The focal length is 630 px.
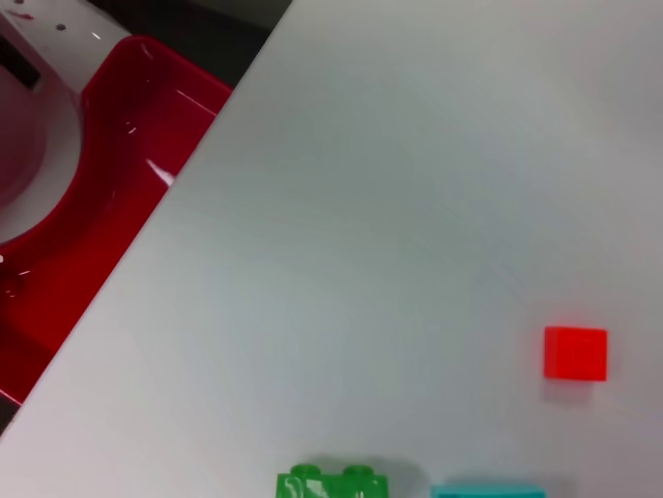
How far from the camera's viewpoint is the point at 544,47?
0.689 ft

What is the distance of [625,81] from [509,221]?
62 millimetres

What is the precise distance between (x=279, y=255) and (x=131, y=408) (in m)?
0.06

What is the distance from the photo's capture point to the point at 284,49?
205 millimetres

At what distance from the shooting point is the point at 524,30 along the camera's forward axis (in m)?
0.21

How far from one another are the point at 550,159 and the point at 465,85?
0.04 meters

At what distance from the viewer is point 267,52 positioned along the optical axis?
205mm

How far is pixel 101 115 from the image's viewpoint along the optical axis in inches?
25.95

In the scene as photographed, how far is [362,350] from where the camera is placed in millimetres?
194

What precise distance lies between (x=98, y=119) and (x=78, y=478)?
53.8 cm

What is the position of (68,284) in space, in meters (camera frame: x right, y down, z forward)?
(-0.296, 0.036, 0.696)

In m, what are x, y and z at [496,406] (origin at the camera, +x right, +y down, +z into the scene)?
(0.049, 0.047, 0.193)

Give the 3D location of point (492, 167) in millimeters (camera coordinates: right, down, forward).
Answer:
(50, -27, 204)

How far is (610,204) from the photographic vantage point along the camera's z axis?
0.669ft

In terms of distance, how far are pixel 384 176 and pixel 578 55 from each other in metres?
0.08

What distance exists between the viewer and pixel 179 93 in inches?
28.16

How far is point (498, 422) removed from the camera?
0.633 ft

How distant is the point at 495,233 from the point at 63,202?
1.682ft
